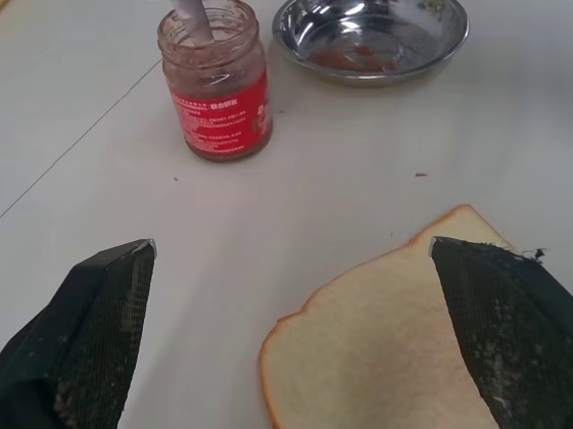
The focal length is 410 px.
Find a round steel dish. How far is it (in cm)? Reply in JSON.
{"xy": [371, 28], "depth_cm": 33.0}
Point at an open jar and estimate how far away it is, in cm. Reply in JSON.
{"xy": [217, 82], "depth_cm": 20.9}
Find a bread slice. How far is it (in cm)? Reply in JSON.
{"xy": [393, 368], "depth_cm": 17.1}
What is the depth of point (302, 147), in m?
0.263
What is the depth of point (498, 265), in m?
0.076
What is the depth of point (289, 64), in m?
0.316
